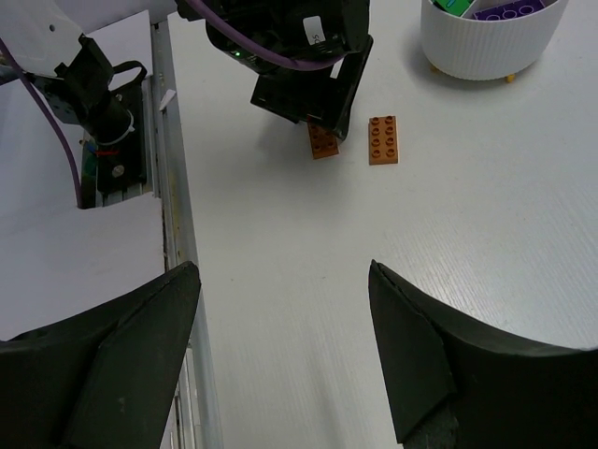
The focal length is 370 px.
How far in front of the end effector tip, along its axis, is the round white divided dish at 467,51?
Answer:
About 32.2 centimeters.
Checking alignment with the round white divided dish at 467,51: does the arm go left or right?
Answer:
Right.
